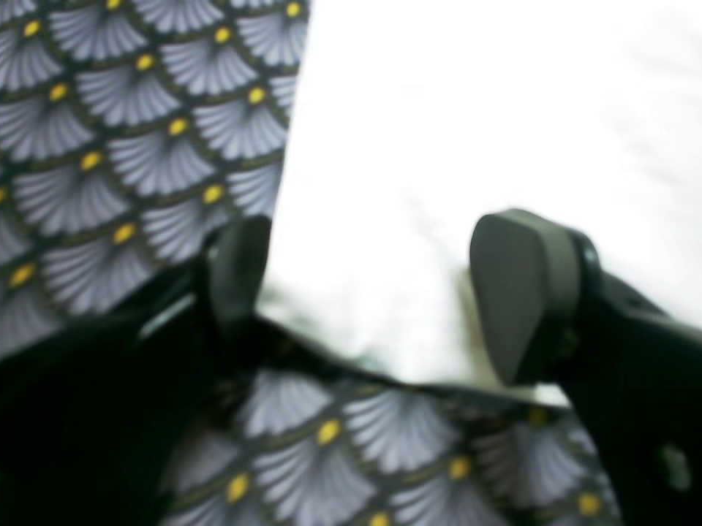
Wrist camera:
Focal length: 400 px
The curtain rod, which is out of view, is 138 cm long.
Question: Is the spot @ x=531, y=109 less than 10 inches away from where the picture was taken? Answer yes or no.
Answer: yes

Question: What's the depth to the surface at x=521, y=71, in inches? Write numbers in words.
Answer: six inches

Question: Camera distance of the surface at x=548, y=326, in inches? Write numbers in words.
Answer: three inches

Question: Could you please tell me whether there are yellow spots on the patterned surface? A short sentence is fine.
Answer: Yes, the patterned surface has yellow spots.

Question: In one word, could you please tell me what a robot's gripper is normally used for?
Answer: Grasping

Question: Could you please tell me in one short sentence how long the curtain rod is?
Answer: The curtain rod is 138 cm long.

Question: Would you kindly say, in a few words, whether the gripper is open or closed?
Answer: It is open.

